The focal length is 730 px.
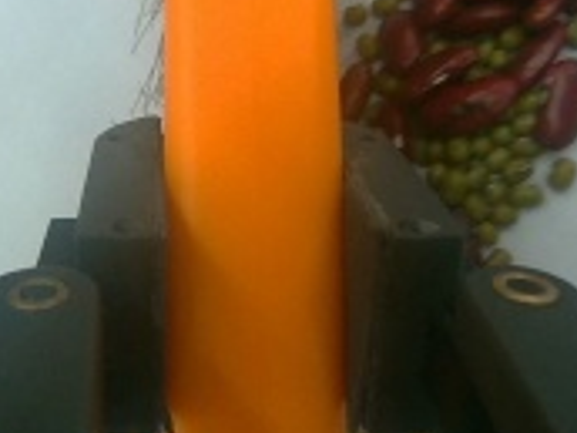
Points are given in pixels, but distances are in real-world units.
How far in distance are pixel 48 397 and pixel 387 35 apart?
10.5 centimetres

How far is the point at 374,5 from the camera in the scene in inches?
5.75

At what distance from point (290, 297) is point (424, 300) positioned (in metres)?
0.016

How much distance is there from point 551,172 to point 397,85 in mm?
31

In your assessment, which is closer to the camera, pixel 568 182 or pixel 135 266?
pixel 135 266

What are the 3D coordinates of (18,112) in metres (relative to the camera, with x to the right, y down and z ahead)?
(-0.071, -0.027, 0.183)

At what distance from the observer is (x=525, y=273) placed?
0.082 m

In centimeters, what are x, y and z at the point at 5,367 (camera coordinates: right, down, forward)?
(-2.4, 1.3, 6.0)

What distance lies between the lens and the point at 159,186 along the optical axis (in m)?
0.088

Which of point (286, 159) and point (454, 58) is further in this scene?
point (454, 58)

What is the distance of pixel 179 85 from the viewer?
0.292 feet

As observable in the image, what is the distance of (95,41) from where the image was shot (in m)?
0.175

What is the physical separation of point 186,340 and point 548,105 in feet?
0.260

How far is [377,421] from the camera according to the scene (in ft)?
0.284

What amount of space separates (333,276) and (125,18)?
0.107 m

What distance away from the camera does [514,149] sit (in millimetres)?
133

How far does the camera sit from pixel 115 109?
0.170 meters

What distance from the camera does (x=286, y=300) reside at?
0.089 metres

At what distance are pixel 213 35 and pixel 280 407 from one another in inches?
1.80

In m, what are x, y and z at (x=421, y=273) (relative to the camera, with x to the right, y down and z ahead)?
(0.013, 0.006, 0.079)
